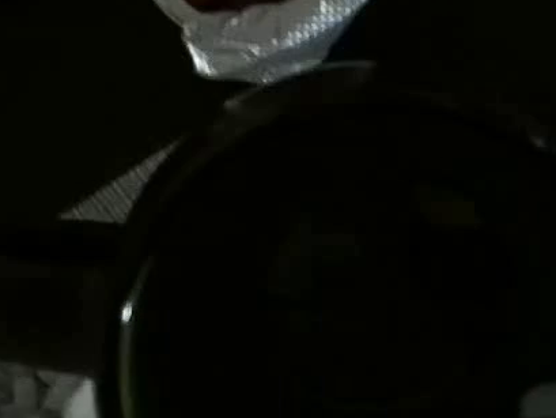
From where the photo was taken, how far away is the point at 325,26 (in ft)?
1.225

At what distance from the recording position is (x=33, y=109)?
17.69 inches

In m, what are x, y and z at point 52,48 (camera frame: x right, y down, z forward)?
(-0.091, -0.066, 0.444)

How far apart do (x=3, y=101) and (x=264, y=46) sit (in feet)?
0.431

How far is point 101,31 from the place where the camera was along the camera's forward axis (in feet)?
1.447

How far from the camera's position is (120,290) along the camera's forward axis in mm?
171

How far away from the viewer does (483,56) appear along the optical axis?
43.0 cm

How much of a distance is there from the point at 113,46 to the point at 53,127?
43 millimetres

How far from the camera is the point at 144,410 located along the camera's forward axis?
17.6cm

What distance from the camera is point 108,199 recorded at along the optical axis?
453 millimetres

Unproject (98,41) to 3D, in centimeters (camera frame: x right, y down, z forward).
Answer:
(-7.2, -6.9, 44.2)

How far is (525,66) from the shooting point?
0.429 metres

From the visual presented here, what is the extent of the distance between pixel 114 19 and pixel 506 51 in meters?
0.165

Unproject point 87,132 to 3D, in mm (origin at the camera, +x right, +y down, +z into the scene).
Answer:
(-78, -32, 449)

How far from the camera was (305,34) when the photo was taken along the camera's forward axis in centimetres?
37.5
